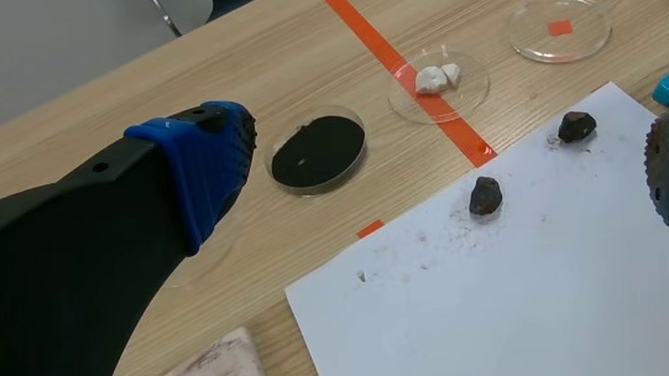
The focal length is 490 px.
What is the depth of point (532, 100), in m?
0.41
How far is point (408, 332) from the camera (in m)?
0.30
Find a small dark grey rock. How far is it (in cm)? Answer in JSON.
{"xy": [485, 197], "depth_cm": 33.7}
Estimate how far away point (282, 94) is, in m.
0.48
